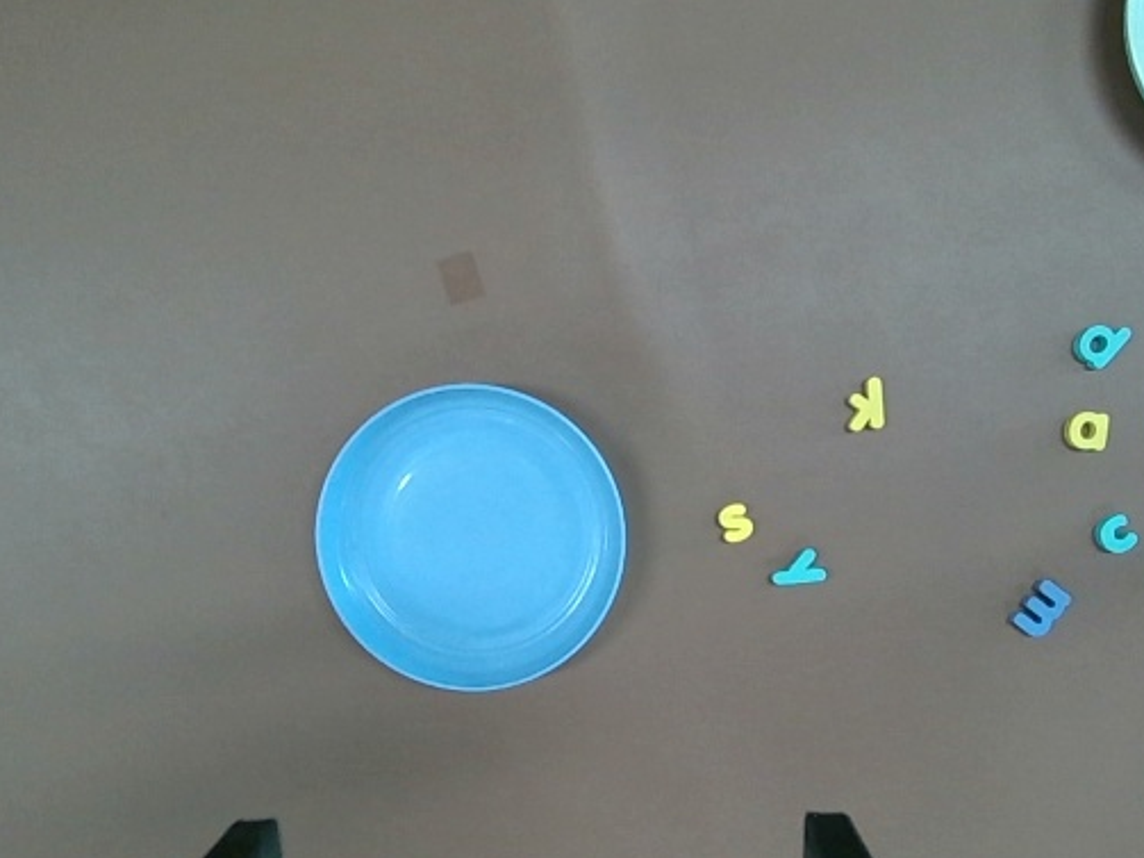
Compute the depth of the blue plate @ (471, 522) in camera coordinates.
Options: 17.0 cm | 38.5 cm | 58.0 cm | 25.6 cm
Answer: 58.0 cm
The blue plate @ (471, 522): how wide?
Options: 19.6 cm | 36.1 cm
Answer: 19.6 cm
